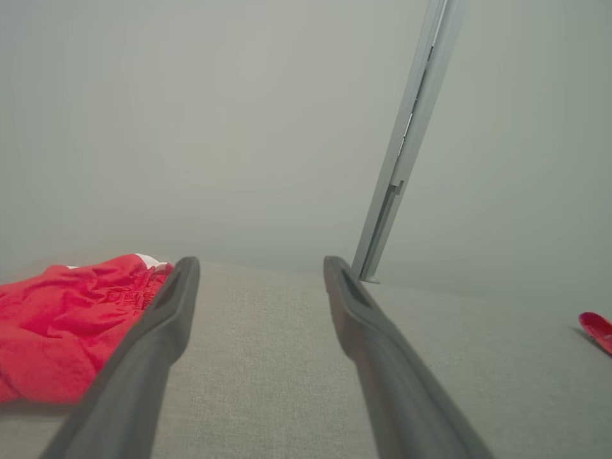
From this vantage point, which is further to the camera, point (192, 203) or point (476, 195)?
point (476, 195)

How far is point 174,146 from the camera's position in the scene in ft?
2.01

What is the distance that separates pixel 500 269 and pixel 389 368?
0.93 m

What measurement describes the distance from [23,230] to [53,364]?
627mm

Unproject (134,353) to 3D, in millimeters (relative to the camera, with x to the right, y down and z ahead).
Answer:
(-37, 27, 65)

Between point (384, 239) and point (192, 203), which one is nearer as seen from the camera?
point (192, 203)

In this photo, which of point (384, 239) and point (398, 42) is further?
point (384, 239)

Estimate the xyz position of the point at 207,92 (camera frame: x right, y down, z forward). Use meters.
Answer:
(-0.192, -0.268, 0.588)

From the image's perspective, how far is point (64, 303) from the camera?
0.30 m

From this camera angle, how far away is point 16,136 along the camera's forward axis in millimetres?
523

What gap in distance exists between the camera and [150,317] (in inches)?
2.95

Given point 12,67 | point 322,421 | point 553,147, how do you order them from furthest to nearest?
point 553,147 → point 12,67 → point 322,421

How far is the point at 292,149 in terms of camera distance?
67.8 cm

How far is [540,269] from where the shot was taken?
87.3 cm

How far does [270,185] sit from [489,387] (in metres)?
0.51

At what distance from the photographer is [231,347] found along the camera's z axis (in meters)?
0.31

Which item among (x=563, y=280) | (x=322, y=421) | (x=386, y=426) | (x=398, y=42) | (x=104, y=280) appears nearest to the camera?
(x=386, y=426)

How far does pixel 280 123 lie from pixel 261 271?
0.33 metres

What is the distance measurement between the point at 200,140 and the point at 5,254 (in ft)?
1.80

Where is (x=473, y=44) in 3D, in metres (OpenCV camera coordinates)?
(0.352, -0.390, 0.686)

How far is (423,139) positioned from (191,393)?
697 mm

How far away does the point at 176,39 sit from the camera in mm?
537

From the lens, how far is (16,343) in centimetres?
20.1
